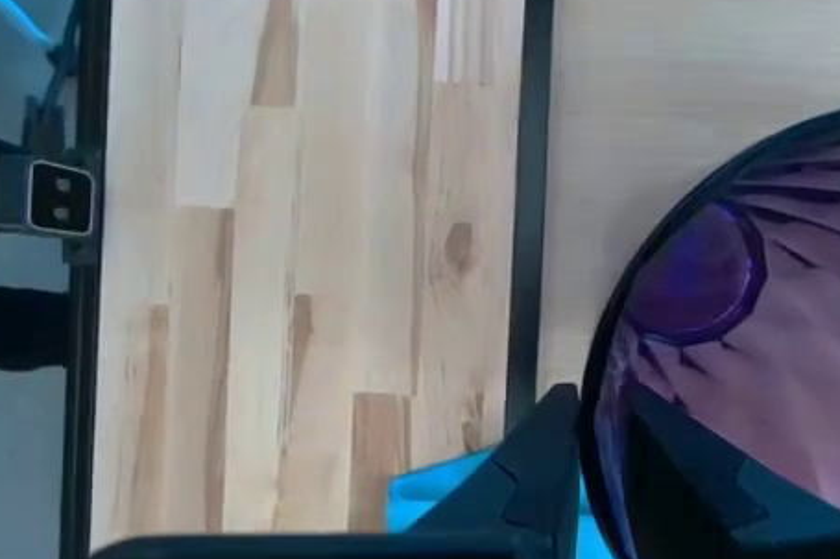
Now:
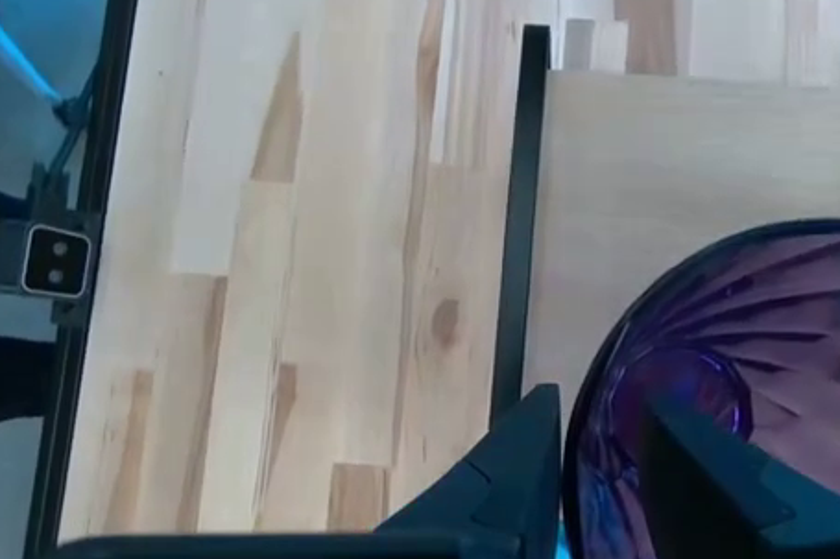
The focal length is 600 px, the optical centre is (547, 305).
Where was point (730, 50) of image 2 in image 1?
out of view
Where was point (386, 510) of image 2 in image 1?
[408, 441]
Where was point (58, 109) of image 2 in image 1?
[50, 53]
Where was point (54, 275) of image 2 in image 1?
[60, 212]
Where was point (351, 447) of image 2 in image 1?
[370, 376]
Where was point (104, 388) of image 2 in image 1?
[121, 326]
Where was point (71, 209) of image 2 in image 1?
[70, 147]
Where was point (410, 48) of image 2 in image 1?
out of view
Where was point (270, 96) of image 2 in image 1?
[263, 15]
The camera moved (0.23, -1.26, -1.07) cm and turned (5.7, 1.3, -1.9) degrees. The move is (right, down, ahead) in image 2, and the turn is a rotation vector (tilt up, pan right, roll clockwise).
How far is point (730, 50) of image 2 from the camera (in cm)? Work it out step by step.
Match in image 1: out of view, so can't triangulate
Depth by eye ≈ 41.9 cm
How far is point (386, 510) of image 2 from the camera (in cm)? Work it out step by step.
Match in image 1: (408, 441)
Lens distortion: small
With the camera's turn undone = (408, 441) rotated by (-5.7, -1.3, 1.9) degrees = (384, 501)
Shift in y = 501 - 510 = -9 px, too small to triangulate
Depth by eye ≈ 39.9 cm
